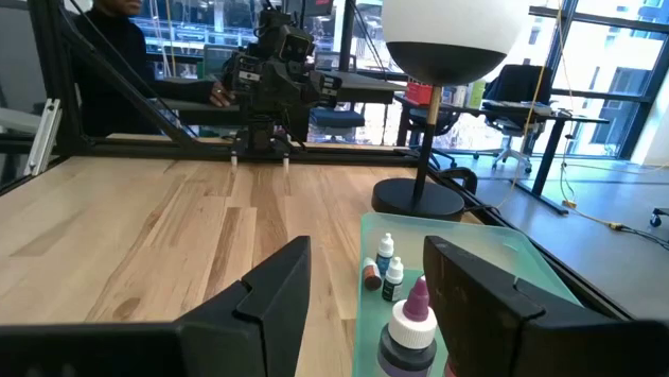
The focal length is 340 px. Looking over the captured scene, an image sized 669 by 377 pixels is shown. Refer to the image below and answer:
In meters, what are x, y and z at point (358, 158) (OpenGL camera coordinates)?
(0.055, 0.067, -0.781)

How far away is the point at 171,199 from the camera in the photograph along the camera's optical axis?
534 mm

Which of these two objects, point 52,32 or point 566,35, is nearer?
point 52,32

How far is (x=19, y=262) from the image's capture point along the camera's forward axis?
0.364 metres

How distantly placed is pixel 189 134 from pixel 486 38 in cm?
56.7

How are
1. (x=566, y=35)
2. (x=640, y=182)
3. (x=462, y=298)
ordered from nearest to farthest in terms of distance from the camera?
(x=462, y=298) → (x=566, y=35) → (x=640, y=182)

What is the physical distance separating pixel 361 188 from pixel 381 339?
449mm

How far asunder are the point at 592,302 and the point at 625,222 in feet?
10.318

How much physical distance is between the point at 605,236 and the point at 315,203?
286.5 centimetres

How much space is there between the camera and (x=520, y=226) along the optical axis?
8.501ft

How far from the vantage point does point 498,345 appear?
0.065 m

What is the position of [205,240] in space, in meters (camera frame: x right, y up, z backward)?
(-0.164, -0.066, -0.438)

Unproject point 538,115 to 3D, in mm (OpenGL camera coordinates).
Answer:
(1688, 607, -2821)

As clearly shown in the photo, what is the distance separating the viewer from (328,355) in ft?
0.956

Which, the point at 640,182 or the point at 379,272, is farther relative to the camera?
the point at 640,182

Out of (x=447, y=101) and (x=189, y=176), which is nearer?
(x=189, y=176)

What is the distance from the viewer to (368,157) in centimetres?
79.2

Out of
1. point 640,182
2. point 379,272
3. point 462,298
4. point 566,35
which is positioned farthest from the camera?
point 640,182

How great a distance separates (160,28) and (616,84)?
485.3 cm

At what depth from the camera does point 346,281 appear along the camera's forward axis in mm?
385

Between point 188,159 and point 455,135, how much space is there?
369.3 cm

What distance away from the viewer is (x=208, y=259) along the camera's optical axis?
1.314 feet

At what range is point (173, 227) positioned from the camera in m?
0.458
